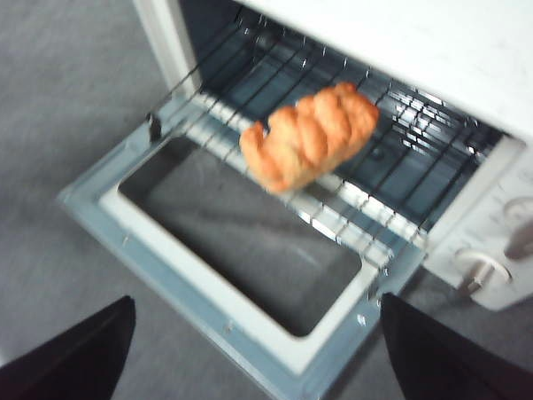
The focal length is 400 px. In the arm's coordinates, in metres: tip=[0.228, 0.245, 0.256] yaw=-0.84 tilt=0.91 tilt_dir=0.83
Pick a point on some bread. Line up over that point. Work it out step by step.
Bread: at (315, 135)
Where the gripper would land: (290, 391)
Offset right in the picture ≈ 0.029 m
Offset up in the picture ≈ 0.155 m
Picture right, in the arm's axes = (cos(yaw), sin(yaw)) = (cos(-0.84), sin(-0.84)) = (0.667, -0.745)
Picture up, in the arm's axes = (-sin(yaw), cos(yaw)) = (0.745, 0.667)
Move = offset right * picture right + offset up * picture up = 0.029 * (0.667, -0.745) + 0.155 * (0.745, 0.667) = (0.135, 0.082) m
Goal = tip + move = (0.228, 0.245) + (0.135, 0.082) = (0.363, 0.327) m
Length of the move = sqrt(0.135^2 + 0.082^2) = 0.158 m
Lined up before the move (within 0.02 m)? 0.158 >= 0.02, so no
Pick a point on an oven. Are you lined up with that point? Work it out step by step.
Oven: at (280, 277)
Where the gripper would land: (290, 391)
Offset right in the picture ≈ -0.005 m
Offset up in the picture ≈ 0.099 m
Picture right, in the arm's axes = (cos(yaw), sin(yaw)) = (cos(-0.84), sin(-0.84)) = (0.667, -0.745)
Picture up, in the arm's axes = (-sin(yaw), cos(yaw)) = (0.745, 0.667)
Move = offset right * picture right + offset up * picture up = -0.005 * (0.667, -0.745) + 0.099 * (0.745, 0.667) = (0.070, 0.070) m
Goal = tip + move = (0.228, 0.245) + (0.070, 0.070) = (0.298, 0.315) m
Length of the move = sqrt(0.070^2 + 0.070^2) = 0.099 m
Lined up (within 0.02 m)? 0.099 >= 0.02, so no
